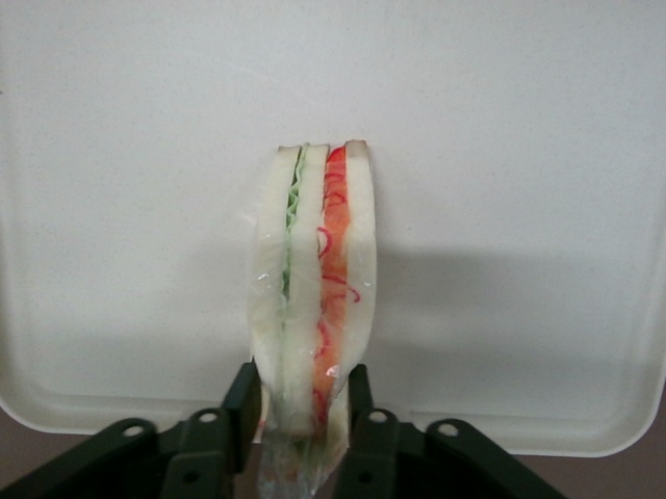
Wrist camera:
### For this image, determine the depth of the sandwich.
Around 15.2 cm.

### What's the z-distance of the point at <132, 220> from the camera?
I'd say 21.5 cm.

